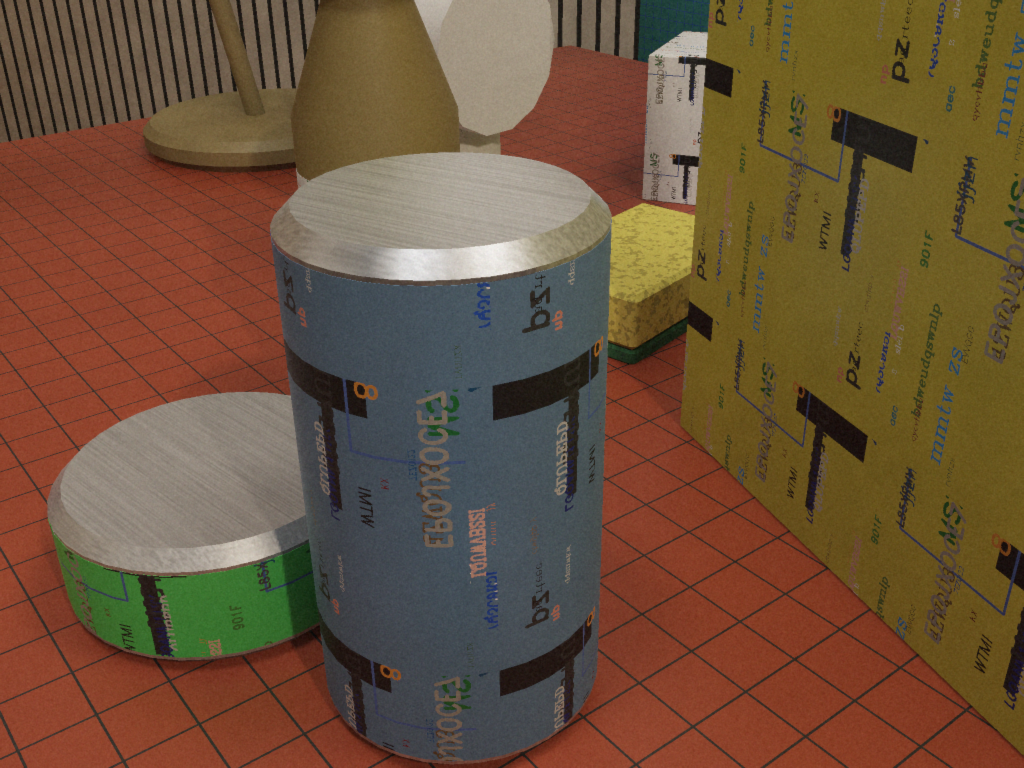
Query: Work out how far the can @ (189,530) is from the camera's viewpoint. Answer in mm.
Result: 260
Query: Give the depth of the point at (604,118) relative to the camera. Answer in mm.
Result: 730
Query: From where this photo was taken, how far away is the point at (489,127) in mm?
Result: 409
Query: distance camera the point at (510,173)
Answer in mm.
Result: 220
Query: What distance separates the point at (253,552) from the camera in mm?
Result: 257
Query: Next: depth of the point at (31,286) minus depth of the point at (942,384). Answer in mm.
Result: 243
